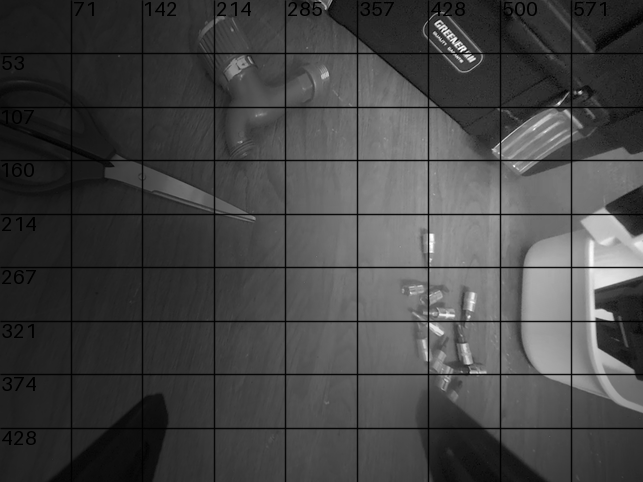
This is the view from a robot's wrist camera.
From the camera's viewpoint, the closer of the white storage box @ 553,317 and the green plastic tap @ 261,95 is the green plastic tap.
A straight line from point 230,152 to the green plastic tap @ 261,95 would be 45mm long.
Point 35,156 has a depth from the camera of 149mm.
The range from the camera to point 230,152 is 203mm.
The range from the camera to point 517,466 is 65mm.
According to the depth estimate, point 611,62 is 230mm from the camera.
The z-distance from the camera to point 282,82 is 235mm.
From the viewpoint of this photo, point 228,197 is 198mm away.
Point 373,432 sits 219mm from the camera.
